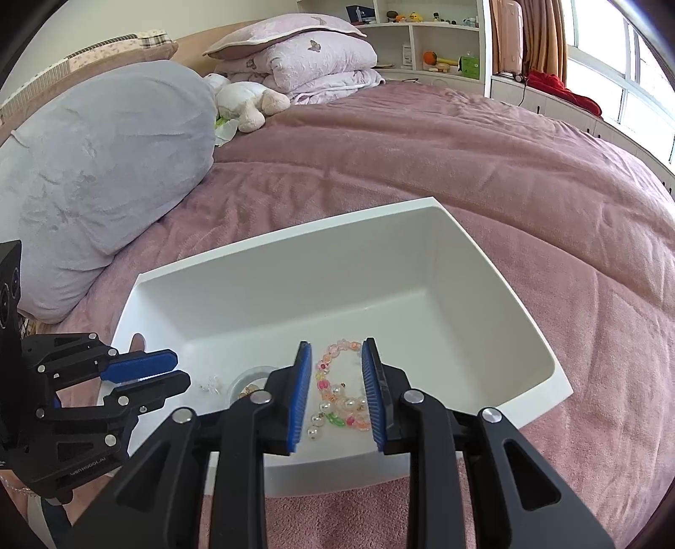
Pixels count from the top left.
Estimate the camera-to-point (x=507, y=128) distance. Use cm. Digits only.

51

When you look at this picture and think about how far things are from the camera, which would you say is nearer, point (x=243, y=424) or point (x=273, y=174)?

point (x=243, y=424)

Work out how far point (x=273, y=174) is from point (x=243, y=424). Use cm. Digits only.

47

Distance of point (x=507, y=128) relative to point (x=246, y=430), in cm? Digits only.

82

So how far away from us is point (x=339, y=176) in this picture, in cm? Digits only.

40

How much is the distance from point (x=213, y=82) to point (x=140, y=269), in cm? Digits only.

74

